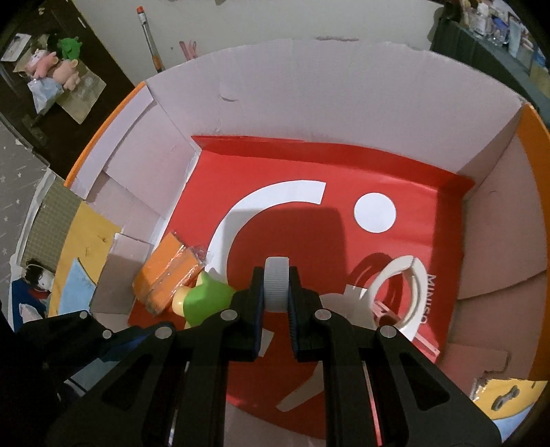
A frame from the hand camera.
Input: From where this photo was taken, how far away is the spot at (220, 85)? Tell me briefly.
Output: The depth is 0.128 m.
Input: From where this photo was taken, how far away is the spot at (276, 183)? Tell me briefly.
Output: The depth is 0.175 m.
Input: From where this photo was taken, how far away is the spot at (185, 123)? Tell me briefly.
Output: The depth is 0.177 m.
Input: From where this photo was taken, how far away is the spot at (223, 98)? Tell me briefly.
Output: The depth is 0.139 m.
Input: From where this photo was taken, how far away is the spot at (427, 302)? Tell me briefly.
Output: The depth is 0.106 m.
Input: From where this photo was taken, how far away is the spot at (240, 264)? Tell me briefly.
Output: The depth is 0.154 m.
